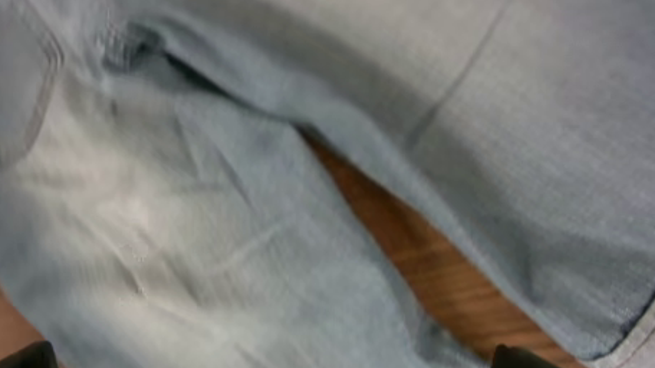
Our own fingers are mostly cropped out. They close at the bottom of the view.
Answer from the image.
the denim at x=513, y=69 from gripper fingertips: 7.2 inches
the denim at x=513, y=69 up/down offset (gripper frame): up: 1.4 inches
